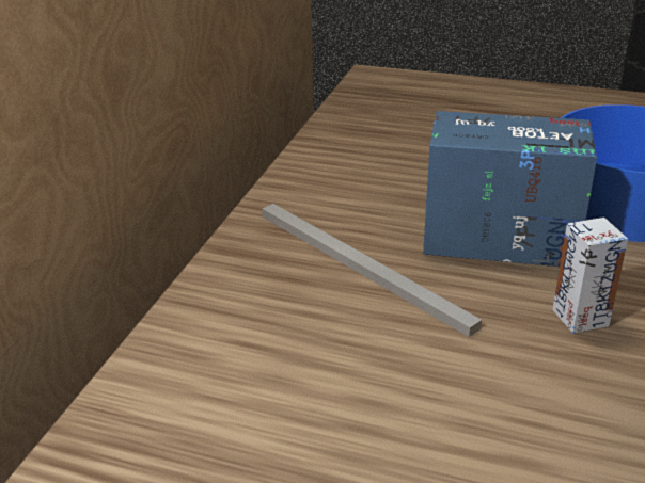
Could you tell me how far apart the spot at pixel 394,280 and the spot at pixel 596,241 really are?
14.3 cm.
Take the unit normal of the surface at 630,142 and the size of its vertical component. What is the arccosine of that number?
89 degrees.
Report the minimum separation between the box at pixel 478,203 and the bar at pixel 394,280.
4.1 cm.
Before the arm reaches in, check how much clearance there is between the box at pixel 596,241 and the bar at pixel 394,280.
5.6 cm.
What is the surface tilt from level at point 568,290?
90 degrees.
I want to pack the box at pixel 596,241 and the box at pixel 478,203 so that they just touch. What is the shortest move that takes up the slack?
4.3 cm.
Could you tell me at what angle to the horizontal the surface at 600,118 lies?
90 degrees.
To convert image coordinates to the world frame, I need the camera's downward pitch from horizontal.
32 degrees.
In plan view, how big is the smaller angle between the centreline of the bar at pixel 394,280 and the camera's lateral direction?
48 degrees.
